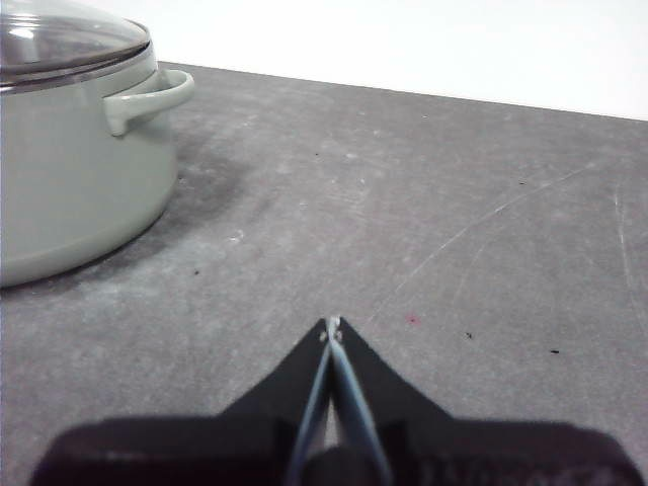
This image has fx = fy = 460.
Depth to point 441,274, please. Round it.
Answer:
Around 35 cm.
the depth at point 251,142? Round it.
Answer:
Roughly 53 cm.
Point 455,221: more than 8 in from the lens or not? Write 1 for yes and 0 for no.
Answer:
1
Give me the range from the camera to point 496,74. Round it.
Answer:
Roughly 69 cm.
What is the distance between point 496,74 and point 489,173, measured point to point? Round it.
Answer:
28 cm
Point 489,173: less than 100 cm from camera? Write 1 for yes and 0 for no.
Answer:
1
